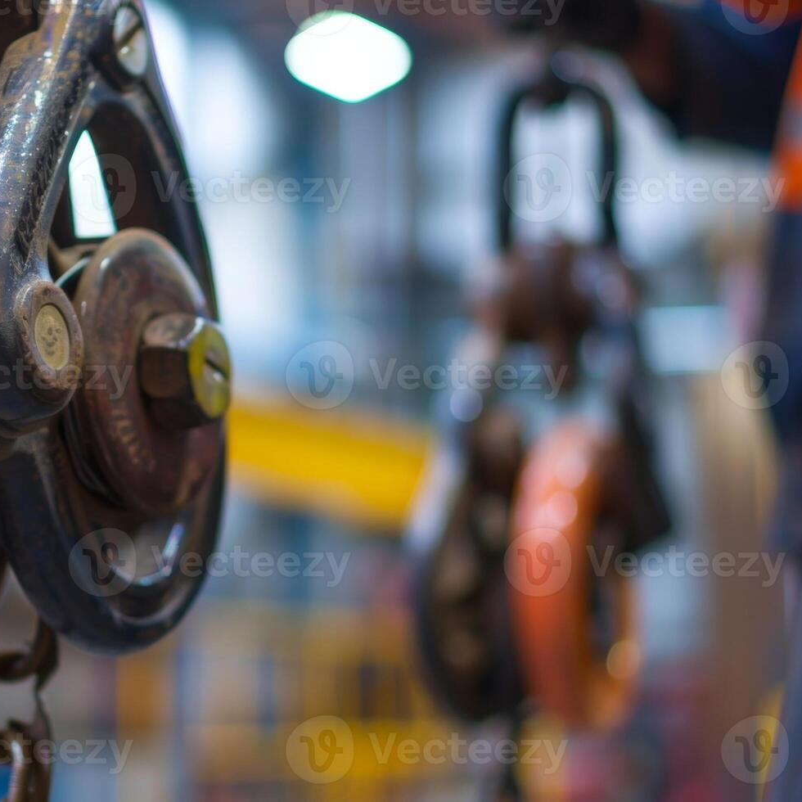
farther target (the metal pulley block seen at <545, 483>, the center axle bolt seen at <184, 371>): metal pulley block
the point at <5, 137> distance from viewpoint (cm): 84.5
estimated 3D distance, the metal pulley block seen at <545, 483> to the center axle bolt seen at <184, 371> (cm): 55.7
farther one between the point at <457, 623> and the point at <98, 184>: point at <457, 623>
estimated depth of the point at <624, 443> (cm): 142.8
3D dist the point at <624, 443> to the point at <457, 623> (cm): 17.7
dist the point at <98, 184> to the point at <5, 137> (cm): 12.3
